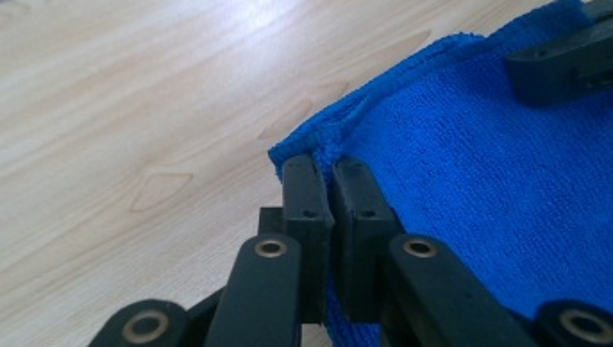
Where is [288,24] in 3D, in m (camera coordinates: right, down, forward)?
(-0.011, -0.093, 0.239)

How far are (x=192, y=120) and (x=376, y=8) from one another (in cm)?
14.4

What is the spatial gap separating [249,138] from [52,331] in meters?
0.114

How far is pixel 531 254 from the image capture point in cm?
15.1

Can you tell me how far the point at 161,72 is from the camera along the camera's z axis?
0.689 feet

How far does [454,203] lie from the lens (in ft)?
0.477

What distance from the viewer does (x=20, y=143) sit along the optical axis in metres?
0.180

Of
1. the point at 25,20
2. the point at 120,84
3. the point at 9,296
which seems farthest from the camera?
the point at 25,20

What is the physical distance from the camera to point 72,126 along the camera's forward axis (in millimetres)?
187

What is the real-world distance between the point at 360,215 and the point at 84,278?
5.01 inches

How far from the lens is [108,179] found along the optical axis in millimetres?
174

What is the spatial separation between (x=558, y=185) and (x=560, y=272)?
33 mm

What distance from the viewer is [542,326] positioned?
2.27 inches

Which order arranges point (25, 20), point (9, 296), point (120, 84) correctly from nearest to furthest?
point (9, 296) → point (120, 84) → point (25, 20)

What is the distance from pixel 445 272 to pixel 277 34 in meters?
0.200

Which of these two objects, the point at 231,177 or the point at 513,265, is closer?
the point at 513,265

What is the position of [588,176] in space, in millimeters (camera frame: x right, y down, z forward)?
(111, 1, 159)

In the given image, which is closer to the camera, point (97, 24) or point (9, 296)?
point (9, 296)

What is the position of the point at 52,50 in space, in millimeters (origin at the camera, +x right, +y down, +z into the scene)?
(-148, -71, 213)

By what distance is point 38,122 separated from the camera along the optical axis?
18.7 centimetres

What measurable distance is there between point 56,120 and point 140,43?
0.219 feet

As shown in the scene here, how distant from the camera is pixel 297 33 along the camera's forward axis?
235 mm

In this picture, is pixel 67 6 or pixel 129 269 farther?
pixel 67 6
